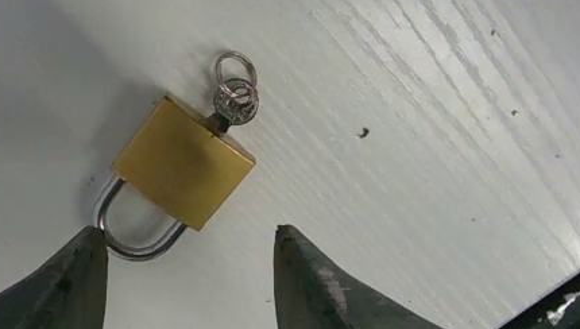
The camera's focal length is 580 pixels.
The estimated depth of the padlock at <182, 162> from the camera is 18 centimeters.
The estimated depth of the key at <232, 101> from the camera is 19 centimeters.
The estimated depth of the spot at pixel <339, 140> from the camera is 20 centimeters.
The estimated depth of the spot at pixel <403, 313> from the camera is 10 centimeters.
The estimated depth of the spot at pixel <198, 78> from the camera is 19 centimeters.
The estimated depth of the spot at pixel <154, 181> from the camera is 18 centimeters.
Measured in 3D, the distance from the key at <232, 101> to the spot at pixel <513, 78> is 9 centimeters.
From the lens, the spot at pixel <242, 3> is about 18 centimeters away.
